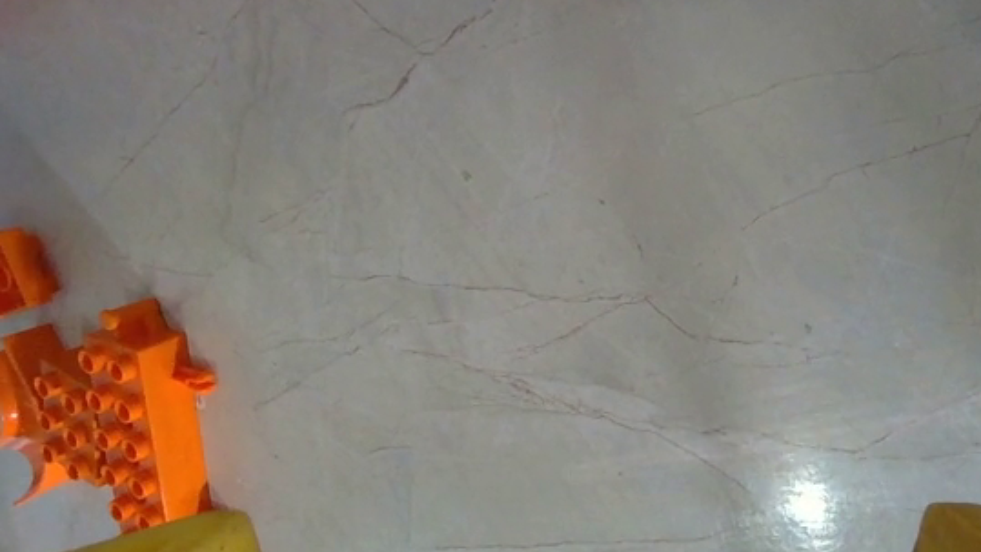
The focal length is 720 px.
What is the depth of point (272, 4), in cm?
20.9
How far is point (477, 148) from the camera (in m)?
0.193
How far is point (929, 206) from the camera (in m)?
0.150
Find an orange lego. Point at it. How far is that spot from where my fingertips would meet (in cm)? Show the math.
Where the fingertips would meet: at (585, 547), depth ≈ 9.3 cm
Orange lego: at (30, 285), depth ≈ 28.4 cm
Forward = object depth - fingertip depth = 28.4 - 9.3 = 19.1 cm
Right of the fingertips ≈ -22.0 cm
Down from the fingertips ≈ -3.2 cm
Distance = √(forward² + right² + down²) = √(19.1² + (-22.0)² + (-3.2)²) = 29.3 cm
